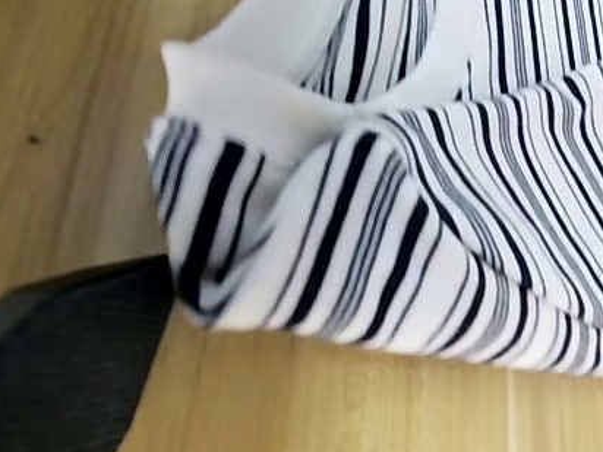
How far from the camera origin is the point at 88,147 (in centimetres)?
11.3

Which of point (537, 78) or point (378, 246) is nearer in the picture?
point (378, 246)

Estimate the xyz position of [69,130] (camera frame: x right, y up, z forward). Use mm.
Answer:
(-55, 23, 113)

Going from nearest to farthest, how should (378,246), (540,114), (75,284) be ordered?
(75,284) → (378,246) → (540,114)

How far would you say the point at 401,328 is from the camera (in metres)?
0.115

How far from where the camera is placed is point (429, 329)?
0.117m

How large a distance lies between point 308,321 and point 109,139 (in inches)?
2.58

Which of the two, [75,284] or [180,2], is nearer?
[75,284]

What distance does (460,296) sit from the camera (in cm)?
11.6

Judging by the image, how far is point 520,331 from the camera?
4.99 inches

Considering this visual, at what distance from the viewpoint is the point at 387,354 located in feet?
0.413

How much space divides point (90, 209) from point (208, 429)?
0.192 ft

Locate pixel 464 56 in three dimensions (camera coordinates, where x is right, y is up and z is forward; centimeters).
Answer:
(5.7, 6.0, 15.2)

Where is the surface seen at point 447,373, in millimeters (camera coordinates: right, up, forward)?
(45, -46, 132)

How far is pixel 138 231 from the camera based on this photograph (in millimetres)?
110

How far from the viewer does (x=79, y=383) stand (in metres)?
0.067

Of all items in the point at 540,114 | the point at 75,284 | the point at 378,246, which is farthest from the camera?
the point at 540,114

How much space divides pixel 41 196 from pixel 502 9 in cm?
16.6

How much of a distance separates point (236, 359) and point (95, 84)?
77 millimetres

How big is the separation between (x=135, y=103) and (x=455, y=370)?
0.389 ft

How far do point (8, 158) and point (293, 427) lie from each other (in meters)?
0.092

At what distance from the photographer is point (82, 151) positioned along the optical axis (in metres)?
0.113

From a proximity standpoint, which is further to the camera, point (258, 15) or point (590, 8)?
point (590, 8)
